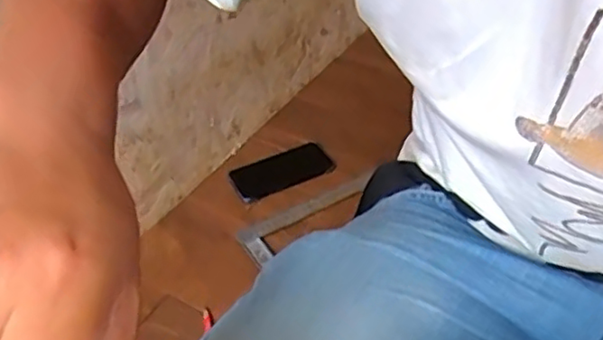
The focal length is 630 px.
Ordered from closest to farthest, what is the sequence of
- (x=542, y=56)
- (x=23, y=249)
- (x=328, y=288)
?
(x=23, y=249)
(x=542, y=56)
(x=328, y=288)

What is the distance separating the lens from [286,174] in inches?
38.08

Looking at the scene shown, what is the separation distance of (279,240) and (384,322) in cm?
50.5

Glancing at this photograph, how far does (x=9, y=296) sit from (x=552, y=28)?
22.0 centimetres

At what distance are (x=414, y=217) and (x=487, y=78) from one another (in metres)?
0.213

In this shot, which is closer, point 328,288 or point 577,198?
point 577,198

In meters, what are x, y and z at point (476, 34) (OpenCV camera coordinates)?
(0.078, -0.060, 0.278)

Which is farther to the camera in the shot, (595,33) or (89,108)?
(89,108)

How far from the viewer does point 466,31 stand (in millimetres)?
280

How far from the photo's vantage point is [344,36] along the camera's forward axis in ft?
3.900

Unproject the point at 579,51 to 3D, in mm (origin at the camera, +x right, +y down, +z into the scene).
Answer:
(109, -46, 245)

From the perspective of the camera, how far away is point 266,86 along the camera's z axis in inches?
40.47

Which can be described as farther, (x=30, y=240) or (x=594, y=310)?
(x=594, y=310)

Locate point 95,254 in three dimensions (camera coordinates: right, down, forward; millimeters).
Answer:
(-67, 28, 205)

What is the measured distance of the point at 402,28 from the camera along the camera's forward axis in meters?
0.306

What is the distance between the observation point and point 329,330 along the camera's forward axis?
353mm

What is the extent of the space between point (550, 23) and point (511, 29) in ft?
0.061

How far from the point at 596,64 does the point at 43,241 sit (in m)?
0.211

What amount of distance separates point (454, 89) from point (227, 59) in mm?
648

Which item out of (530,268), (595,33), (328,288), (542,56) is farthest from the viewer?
(530,268)

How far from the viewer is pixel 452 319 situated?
0.398m

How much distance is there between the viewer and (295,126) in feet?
3.510

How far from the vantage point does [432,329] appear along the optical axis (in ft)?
1.273
